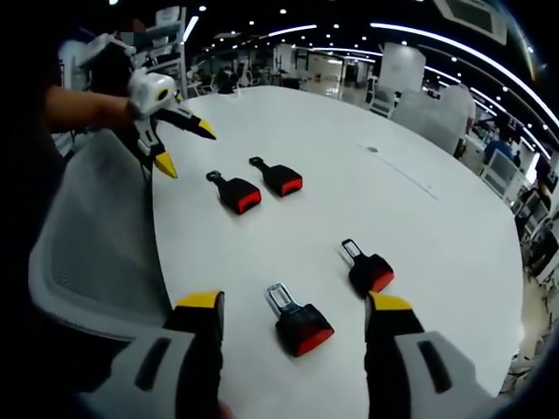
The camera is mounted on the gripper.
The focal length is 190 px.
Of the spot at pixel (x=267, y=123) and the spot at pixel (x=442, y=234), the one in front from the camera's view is the spot at pixel (x=442, y=234).
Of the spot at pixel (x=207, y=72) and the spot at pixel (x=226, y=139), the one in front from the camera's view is the spot at pixel (x=226, y=139).
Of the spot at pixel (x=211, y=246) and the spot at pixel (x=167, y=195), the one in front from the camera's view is the spot at pixel (x=211, y=246).
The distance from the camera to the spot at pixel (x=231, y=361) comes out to 144 millimetres.
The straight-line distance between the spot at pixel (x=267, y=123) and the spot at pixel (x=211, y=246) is 532 millimetres.
